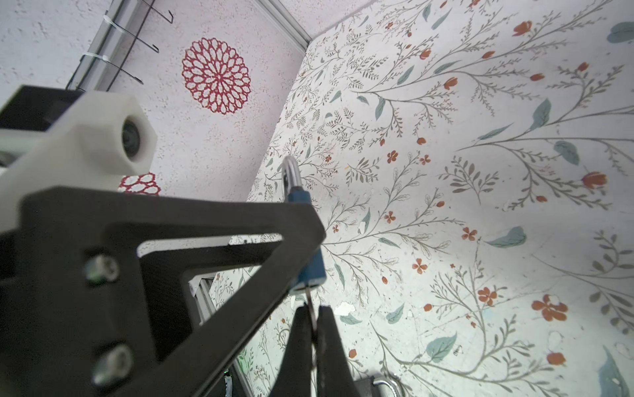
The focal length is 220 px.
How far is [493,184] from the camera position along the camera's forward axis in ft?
0.679

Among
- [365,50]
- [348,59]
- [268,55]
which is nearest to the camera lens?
[365,50]

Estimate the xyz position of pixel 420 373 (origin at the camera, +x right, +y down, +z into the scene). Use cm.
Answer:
(9.5, 15.2, 19.9)

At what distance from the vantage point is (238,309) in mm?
62

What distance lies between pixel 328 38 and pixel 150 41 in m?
0.408

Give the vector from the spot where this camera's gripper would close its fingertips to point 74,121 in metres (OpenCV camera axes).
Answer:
(-0.102, -0.079, 0.000)

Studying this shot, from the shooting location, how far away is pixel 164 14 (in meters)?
0.498

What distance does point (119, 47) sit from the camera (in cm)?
44.2

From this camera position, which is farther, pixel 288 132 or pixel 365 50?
pixel 288 132

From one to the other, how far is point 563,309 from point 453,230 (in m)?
0.085

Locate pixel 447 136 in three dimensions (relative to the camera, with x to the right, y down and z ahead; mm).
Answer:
(153, -61, 255)

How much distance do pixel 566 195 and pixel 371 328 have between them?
205 mm

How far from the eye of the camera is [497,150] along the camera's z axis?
214mm

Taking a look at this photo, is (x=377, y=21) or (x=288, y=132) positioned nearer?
(x=377, y=21)

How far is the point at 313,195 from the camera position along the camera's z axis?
395mm

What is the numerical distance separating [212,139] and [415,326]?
592mm

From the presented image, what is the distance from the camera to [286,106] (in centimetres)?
60.3

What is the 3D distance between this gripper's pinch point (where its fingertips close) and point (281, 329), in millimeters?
290

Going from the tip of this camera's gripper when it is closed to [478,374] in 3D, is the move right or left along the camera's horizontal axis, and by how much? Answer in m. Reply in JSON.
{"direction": "right", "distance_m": 0.129}

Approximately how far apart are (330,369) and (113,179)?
0.129 m

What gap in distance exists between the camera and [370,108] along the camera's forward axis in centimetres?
36.4

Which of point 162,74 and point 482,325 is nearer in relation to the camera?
point 482,325

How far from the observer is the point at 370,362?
0.762 ft

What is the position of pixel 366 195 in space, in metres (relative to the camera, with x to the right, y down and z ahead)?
(0.072, 0.002, 0.310)

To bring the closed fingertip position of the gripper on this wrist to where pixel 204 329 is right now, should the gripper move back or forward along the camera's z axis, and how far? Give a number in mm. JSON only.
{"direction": "back", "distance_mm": 38}

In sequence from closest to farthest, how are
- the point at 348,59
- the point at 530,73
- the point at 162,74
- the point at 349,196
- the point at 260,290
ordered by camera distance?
the point at 260,290 < the point at 530,73 < the point at 349,196 < the point at 348,59 < the point at 162,74

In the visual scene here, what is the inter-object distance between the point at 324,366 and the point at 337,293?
0.790 ft
